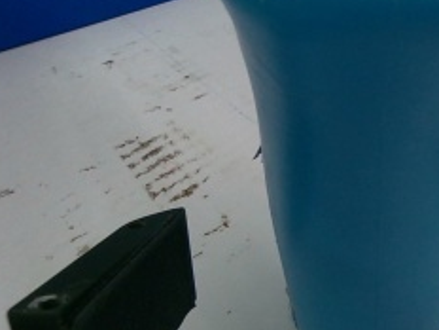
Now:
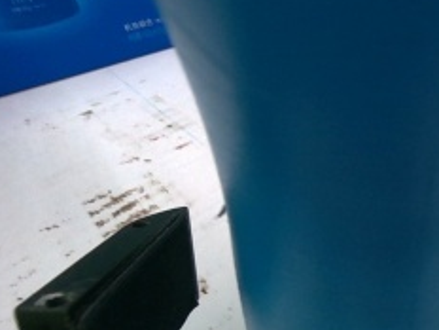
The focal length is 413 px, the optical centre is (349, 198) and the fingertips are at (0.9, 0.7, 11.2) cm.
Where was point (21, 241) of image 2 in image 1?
[65, 180]
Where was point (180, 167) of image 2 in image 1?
[199, 117]
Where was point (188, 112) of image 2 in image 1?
[204, 64]
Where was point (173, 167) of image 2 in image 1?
[192, 116]
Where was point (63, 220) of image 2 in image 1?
[99, 162]
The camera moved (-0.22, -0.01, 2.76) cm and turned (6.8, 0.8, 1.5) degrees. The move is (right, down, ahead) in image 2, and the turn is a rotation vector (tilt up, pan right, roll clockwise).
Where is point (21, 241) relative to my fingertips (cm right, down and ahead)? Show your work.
In image 1: (65, 180)
Lens distortion: small
Without the rotation = (65, 180) rotated by (-6.8, -0.8, -1.5) degrees = (56, 237)
Disparity in x = 56 - 21 = 35 px
Pixels from centre = 56 - 349 = -293 px
Depth = (focal length * move right - pixels from centre * move ahead) / disparity = (413 * (-0.22) - (-293) * 2.76) / 35 = (-90.86 - (-808.68)) / 35 = 717.82 / 35 = 20.5 cm
Right of the camera: about -16.5 cm
Down from the camera: about 2.2 cm
Offset = (right, down, depth) - fingertips = (-16.5, 2.2, 20.5) - (0.9, 0.7, 11.2) = (-17.4, 1.5, 9.3) cm
Would closing now pinch that exact spot? no
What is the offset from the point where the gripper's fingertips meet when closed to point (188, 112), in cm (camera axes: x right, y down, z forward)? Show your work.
In image 1: (204, 64)
Lens distortion: small, but the parallax is too slight for a reliable depth
Depth: about 30.0 cm
Right of the camera = (x - centre x) * depth / focal length = (188 - 349) * 30.0 / 413 = -11.7 cm
Down from the camera = (y - centre y) * depth / focal length = (112 - 198) * 30.0 / 413 = -6.2 cm
Offset = (right, down, depth) - fingertips = (-11.7, -6.2, 30.0) - (0.9, 0.7, 11.2) = (-12.6, -6.9, 18.8) cm
Would closing now pinch that exact spot? no
